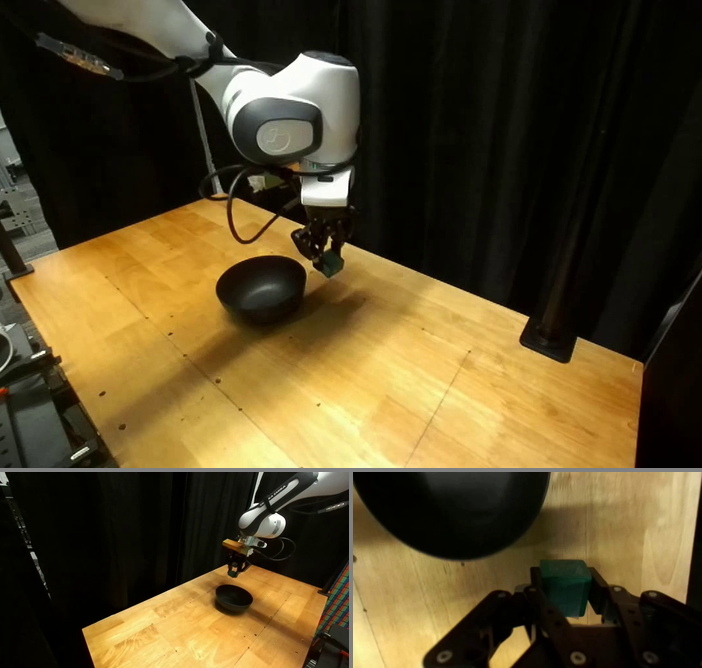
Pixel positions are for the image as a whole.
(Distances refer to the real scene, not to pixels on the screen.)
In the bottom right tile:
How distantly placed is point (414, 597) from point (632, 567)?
32.3 cm

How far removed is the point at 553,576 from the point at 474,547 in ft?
0.43

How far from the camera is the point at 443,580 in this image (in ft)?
0.94

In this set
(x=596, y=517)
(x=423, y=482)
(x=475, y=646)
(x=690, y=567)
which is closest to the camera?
(x=475, y=646)

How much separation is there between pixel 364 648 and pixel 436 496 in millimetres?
250

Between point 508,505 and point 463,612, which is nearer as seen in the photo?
point 508,505

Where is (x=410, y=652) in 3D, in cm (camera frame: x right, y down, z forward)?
(-18.0, 12.5, 30.6)

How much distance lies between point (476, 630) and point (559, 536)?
0.714ft

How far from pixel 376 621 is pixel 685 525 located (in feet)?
1.54

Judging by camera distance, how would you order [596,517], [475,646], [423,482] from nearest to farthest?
1. [475,646]
2. [423,482]
3. [596,517]

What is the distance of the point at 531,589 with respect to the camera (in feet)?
0.41

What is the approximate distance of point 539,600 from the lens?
0.362ft

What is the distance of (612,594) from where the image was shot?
122 mm

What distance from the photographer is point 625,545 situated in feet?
0.95

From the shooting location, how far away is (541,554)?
11.25 inches

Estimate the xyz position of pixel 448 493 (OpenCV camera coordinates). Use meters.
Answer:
(-0.102, -0.099, 0.256)

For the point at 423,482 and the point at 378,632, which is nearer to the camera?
the point at 423,482

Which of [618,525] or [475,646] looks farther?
[618,525]

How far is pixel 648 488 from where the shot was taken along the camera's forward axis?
0.27m

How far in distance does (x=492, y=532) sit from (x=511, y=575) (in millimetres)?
68

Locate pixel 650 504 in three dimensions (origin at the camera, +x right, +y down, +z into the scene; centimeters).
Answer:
(16.9, -9.3, 27.9)

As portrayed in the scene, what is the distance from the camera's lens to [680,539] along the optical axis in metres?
0.29

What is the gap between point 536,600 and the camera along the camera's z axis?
0.359ft
